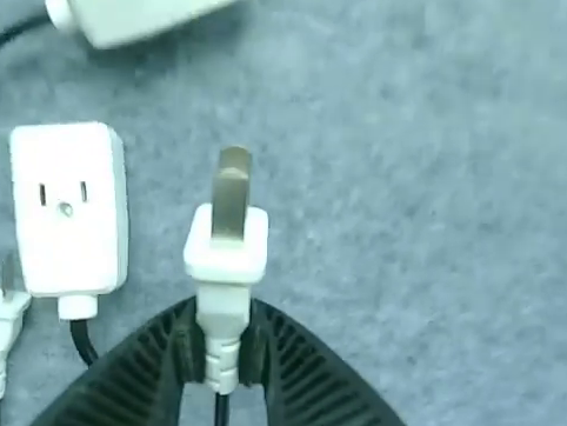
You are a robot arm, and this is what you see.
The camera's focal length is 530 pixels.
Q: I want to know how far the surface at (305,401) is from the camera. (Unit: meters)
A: 0.095
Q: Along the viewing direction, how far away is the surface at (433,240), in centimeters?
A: 19.2
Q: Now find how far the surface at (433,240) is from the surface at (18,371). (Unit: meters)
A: 0.154
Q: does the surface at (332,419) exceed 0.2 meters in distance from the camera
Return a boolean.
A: false
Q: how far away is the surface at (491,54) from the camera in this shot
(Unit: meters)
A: 0.180
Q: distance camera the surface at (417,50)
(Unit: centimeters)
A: 17.6
